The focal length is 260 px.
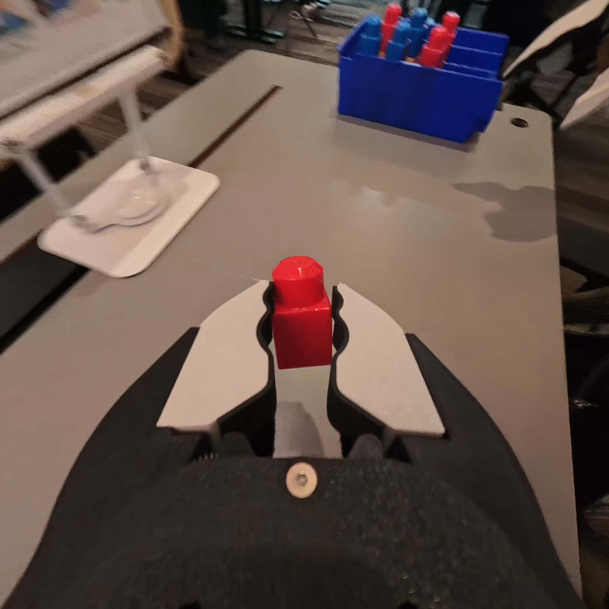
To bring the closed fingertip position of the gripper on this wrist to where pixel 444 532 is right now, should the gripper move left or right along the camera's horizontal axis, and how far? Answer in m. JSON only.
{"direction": "right", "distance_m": 0.025}

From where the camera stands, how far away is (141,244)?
0.354 m

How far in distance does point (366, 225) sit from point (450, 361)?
0.728 feet

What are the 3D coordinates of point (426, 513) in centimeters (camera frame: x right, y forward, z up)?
(2.2, 4.5, -3.7)

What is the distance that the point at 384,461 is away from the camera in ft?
0.174

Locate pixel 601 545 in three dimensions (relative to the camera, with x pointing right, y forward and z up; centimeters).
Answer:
(30.9, 26.5, -25.0)

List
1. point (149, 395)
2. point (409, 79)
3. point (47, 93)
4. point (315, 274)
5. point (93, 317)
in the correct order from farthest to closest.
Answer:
point (409, 79) > point (93, 317) > point (47, 93) > point (315, 274) > point (149, 395)

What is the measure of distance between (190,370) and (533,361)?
1.203ft

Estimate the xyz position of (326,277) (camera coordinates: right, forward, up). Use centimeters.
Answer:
(2.9, 33.9, 3.6)

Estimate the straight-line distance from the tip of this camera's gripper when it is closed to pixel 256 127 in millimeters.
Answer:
507

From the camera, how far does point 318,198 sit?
0.413 m

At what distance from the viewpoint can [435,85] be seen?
0.437 metres

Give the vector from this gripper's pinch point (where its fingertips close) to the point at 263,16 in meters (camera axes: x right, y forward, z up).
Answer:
(-0.447, 2.663, 3.155)

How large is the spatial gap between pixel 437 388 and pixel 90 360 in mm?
343

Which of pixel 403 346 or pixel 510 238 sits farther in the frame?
pixel 510 238

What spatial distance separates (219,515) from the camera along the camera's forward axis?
0.045m

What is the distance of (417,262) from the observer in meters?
0.355

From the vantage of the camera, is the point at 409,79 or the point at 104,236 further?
the point at 409,79

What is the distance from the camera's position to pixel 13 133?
0.207 metres

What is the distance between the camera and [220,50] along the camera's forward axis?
95.65 inches

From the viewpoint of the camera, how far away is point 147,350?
0.937 feet

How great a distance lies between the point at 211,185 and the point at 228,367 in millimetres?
420

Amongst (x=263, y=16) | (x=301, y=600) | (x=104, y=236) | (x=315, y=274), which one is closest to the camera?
(x=301, y=600)

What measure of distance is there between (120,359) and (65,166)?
1078mm

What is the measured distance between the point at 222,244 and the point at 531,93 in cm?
264.3

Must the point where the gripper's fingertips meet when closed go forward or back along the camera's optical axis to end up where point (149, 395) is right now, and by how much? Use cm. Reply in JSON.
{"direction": "back", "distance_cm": 7.5}

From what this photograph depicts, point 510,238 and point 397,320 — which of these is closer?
point 397,320
